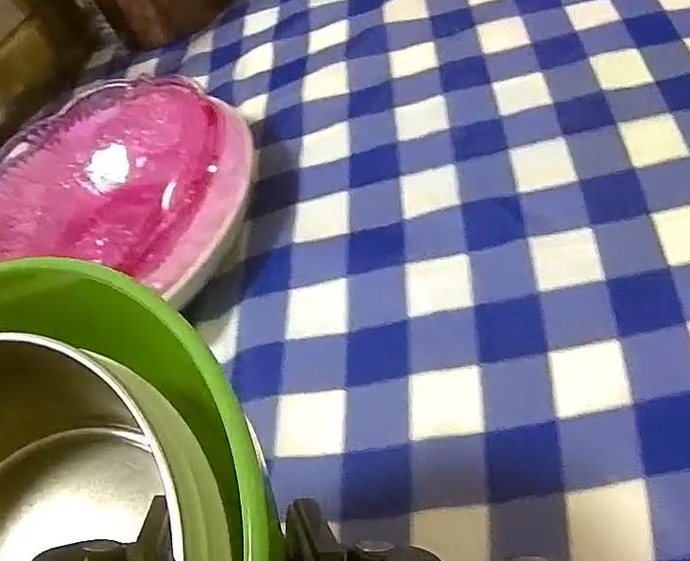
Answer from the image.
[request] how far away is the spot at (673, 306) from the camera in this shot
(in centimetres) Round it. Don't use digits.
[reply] twenty-five centimetres
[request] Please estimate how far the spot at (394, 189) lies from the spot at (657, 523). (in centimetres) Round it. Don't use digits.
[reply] twenty centimetres
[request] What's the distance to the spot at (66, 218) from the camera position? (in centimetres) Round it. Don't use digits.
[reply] forty-two centimetres
